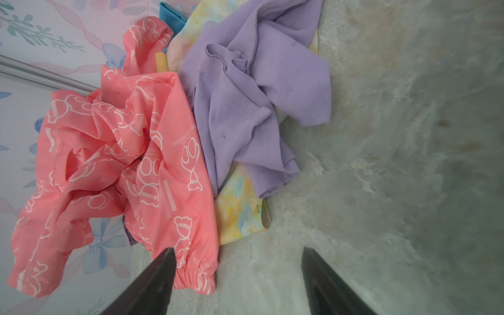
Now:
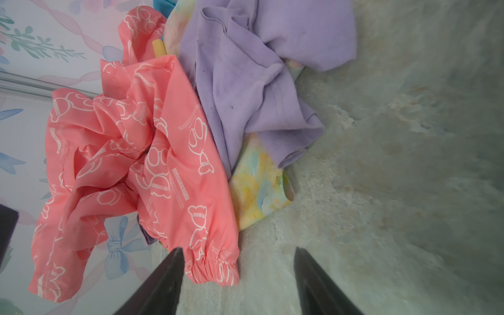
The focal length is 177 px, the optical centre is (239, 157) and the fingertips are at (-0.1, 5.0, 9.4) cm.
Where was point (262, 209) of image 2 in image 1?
[241, 231]
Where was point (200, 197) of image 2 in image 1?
[187, 210]
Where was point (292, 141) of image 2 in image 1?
[273, 177]
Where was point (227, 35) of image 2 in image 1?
[226, 74]
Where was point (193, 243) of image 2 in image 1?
[176, 251]
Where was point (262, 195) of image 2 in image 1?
[242, 218]
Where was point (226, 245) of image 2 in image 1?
[206, 257]
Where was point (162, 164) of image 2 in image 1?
[154, 175]
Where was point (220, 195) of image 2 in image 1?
[205, 211]
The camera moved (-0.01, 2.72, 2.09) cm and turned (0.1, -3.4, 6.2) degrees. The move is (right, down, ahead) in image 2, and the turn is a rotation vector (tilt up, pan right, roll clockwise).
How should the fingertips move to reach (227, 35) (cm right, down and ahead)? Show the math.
Same point in image 1: (226, 74)
Lens distortion: small
Without the rotation = (226, 74) rotated by (-0.1, 3.4, -6.2) degrees = (228, 76)
Parallax in y = 76 − 35 = 41 px
Pixels from centre = 76 − 157 = -81 px
Depth = (focal length × move down − pixels from centre × move ahead) / parallax = (177 × 2.72 − (-81) × 2.09) / 41 = (481.44 − (-169.29)) / 41 = 650.73 / 41 = 15.9 cm
Right of the camera ≈ -1.0 cm
Down from the camera ≈ -10.3 cm
From the fingertips = (right, down, depth) − fingertips = (-1.0, -10.3, 15.9) − (-0.1, 5.0, 9.4) = (-0.9, -15.3, 6.5) cm
Between the fingers? no
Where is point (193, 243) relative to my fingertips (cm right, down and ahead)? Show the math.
Same point in image 1: (176, 251)
Lens distortion: small
Without the rotation = (176, 251) rotated by (-0.1, 3.4, -6.2) degrees = (198, 255)
Parallax in y = 255 − 243 = 12 px
Pixels from centre = 255 − 157 = 98 px
Depth = (focal length × move down − pixels from centre × move ahead) / parallax = (177 × 2.72 − 98 × 2.09) / 12 = (481.44 − 204.82) / 12 = 276.62 / 12 = 23.1 cm
Right of the camera ≈ -5.9 cm
Down from the camera ≈ 10.5 cm
From the fingertips = (right, down, depth) − fingertips = (-5.9, 10.5, 23.1) − (-0.1, 5.0, 9.4) = (-5.8, 5.5, 13.7) cm
Between the fingers? no
